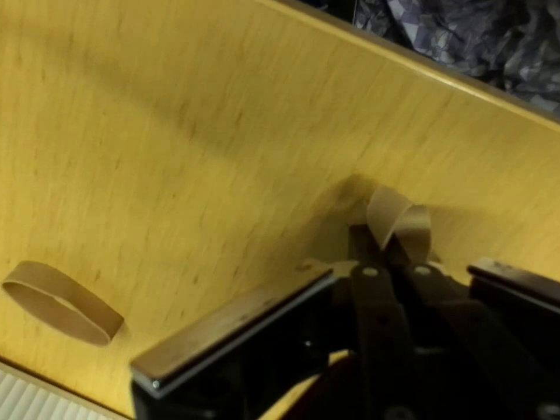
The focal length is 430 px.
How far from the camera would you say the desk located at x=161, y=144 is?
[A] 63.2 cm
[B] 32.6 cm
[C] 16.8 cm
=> C
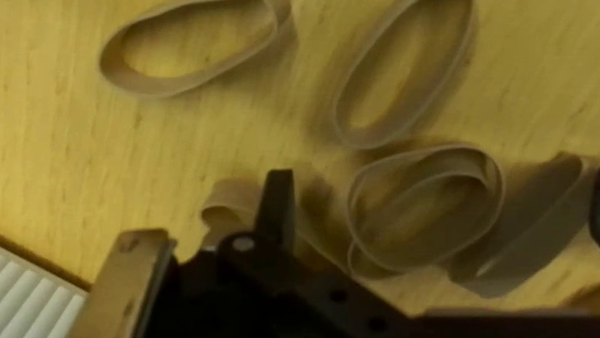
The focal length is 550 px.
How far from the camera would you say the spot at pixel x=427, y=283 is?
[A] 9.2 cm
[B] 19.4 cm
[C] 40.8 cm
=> B
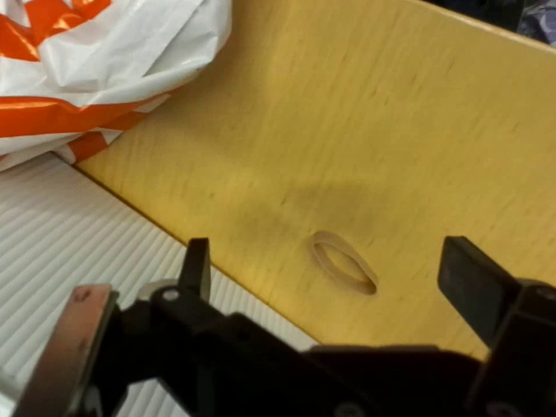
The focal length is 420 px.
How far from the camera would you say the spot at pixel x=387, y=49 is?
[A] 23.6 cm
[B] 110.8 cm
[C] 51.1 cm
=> A
